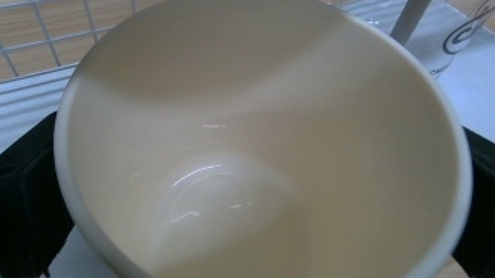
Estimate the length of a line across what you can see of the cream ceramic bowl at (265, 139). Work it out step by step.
Physical size ~ 8.4 cm
Edge pixels: (55, 137), (465, 137)
Apparent size = 465 - 55 = 410 px
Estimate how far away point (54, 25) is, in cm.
24.9
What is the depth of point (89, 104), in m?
0.077
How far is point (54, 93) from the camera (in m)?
0.187
